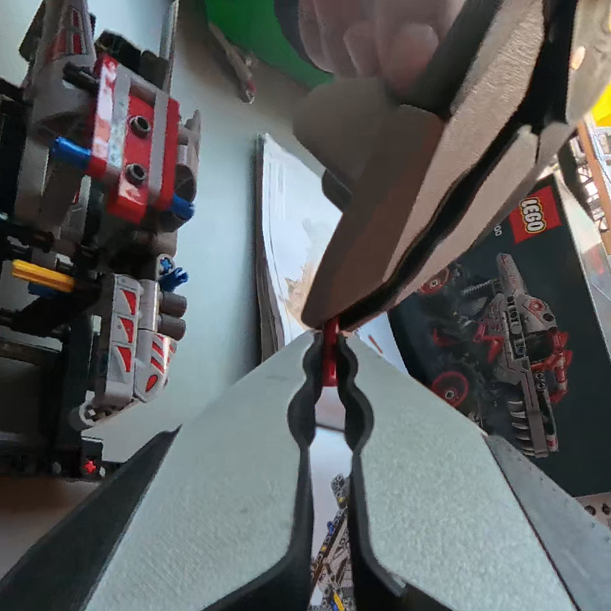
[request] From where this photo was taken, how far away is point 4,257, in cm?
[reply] 18.9 centimeters
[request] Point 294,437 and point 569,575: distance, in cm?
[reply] 4.9 centimeters
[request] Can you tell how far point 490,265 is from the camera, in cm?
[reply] 35.3 centimeters
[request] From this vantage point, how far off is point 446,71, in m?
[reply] 0.138 meters
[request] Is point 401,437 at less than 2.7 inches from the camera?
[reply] No
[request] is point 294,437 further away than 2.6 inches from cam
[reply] Yes
